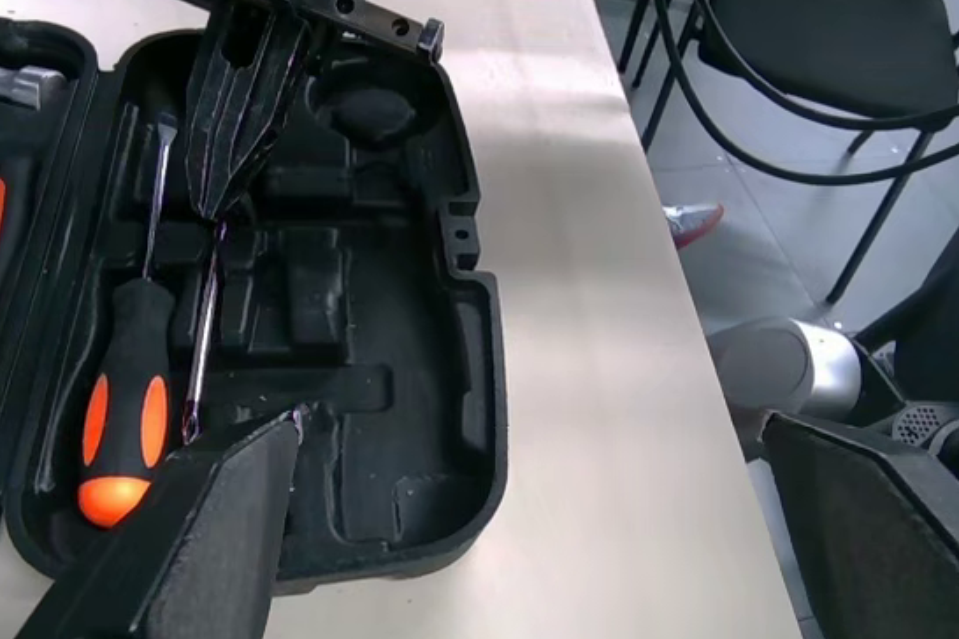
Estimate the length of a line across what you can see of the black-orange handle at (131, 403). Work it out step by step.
Physical size ≈ 2.0 cm
Edges: (92, 397), (167, 410)
Size in the image = sqrt((167 - 92)^2 + (410 - 397)^2) = 76 px
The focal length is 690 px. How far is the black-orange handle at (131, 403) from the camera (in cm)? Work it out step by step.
Distance = focal length * physical size / size in the image = 690 * 2.0 / 76 = 18.2 cm
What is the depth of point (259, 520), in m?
0.084
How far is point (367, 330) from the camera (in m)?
0.235
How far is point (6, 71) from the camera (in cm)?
25.8
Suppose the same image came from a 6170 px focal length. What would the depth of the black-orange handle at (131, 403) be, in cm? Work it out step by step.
Distance = focal length * physical size / size in the image = 6170 * 2.0 / 76 = 162.4 cm
